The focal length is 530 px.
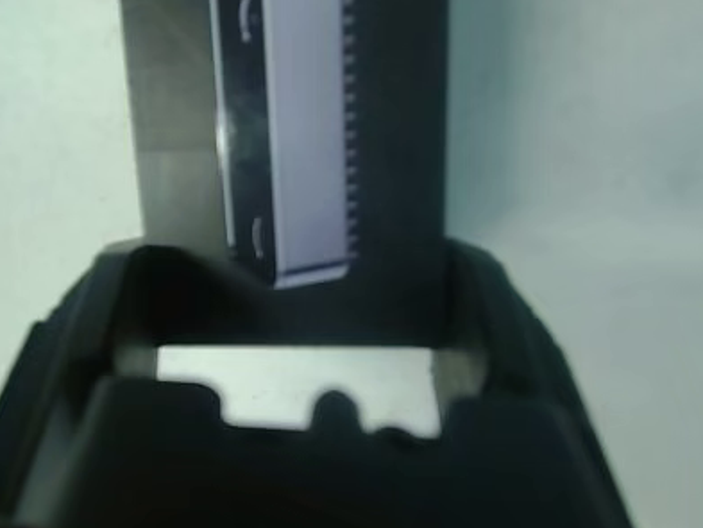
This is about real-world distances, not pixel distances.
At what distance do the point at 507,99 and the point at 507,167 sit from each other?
0.64 inches

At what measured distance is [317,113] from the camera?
0.317 feet

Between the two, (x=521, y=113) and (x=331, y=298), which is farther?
(x=521, y=113)

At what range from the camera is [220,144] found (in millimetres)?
98

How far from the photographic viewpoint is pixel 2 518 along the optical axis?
2.13 inches

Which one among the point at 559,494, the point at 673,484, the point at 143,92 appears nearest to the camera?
the point at 559,494

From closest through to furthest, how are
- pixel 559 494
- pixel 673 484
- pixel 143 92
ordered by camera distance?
pixel 559 494 < pixel 143 92 < pixel 673 484

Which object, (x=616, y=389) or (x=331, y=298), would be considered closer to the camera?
(x=331, y=298)

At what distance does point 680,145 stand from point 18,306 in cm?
19.5

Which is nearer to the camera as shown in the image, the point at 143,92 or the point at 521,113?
the point at 143,92

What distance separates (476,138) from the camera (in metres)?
0.137

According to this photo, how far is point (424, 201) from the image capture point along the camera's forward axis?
10.1cm

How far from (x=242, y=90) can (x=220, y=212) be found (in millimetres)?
22

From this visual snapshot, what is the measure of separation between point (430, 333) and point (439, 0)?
60mm

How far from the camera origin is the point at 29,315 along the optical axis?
0.165 meters

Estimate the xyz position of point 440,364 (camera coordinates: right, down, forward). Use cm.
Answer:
(1.8, 2.0, 10.9)

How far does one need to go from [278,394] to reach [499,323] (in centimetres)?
9.4

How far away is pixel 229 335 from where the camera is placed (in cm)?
10.4

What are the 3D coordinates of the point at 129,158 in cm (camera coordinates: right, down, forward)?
(-6.4, -3.0, 14.8)

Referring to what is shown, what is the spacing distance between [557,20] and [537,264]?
0.058m

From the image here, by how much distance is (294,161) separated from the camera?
9.8 cm

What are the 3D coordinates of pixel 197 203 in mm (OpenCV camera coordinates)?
(-30, -12, 100)

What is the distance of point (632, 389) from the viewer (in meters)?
0.152
